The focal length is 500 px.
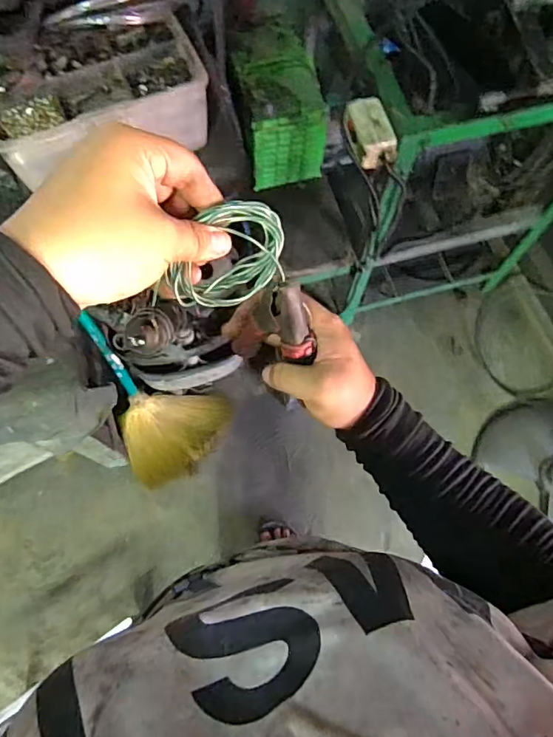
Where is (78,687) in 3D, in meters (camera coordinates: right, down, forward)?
(-0.092, 0.148, 0.232)

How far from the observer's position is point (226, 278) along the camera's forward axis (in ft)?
0.964

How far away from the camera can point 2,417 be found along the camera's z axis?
866 millimetres

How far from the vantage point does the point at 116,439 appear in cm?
131.1

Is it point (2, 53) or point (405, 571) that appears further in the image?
point (2, 53)

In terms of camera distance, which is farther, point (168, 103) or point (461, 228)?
point (461, 228)

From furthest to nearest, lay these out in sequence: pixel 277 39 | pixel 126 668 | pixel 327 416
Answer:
pixel 277 39 → pixel 327 416 → pixel 126 668

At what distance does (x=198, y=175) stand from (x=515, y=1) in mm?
902

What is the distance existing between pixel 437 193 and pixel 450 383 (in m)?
0.557

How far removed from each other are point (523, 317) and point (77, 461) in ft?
4.626

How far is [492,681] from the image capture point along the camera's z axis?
225 mm

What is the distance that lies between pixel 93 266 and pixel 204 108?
0.555m

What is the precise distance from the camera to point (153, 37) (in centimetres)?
68.1

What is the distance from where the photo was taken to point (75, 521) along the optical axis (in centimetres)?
133.1

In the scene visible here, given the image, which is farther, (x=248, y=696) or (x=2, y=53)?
(x=2, y=53)

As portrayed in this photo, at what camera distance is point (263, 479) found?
1.385m

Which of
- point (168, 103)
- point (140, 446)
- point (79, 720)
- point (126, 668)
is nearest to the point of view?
point (79, 720)

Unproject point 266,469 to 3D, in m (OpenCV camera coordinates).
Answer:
(-0.028, 0.279, 1.385)

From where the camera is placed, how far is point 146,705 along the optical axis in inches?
8.78

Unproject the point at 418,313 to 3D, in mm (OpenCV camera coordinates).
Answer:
(457, -178, 1618)

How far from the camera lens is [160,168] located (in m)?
0.238

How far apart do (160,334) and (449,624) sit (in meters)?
0.209

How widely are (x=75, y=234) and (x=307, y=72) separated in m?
1.086
